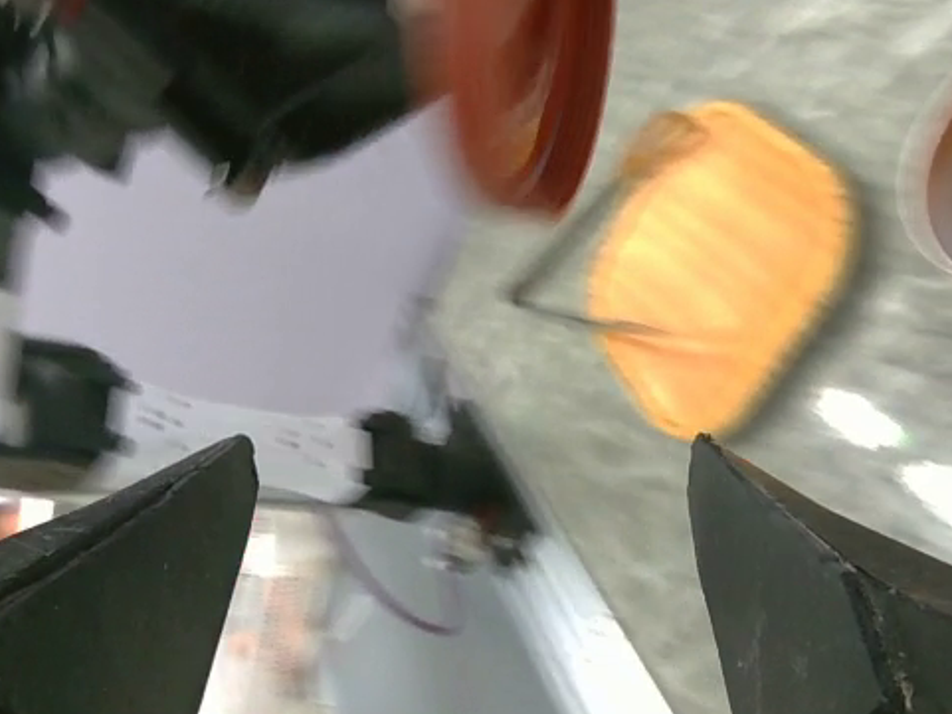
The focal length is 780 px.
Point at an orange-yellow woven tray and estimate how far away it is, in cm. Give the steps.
Location: (725, 250)
Edges: (623, 384), (791, 139)
Size in the image = sqrt((791 - 623)^2 + (384 - 139)^2) = 297 px
Actual size ≈ 19.8 cm
Distance = focal length * actual size / size in the image = 780 * 19.8 / 297 = 52.0 cm
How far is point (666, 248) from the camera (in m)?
0.566
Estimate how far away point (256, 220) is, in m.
0.845
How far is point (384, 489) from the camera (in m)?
0.657
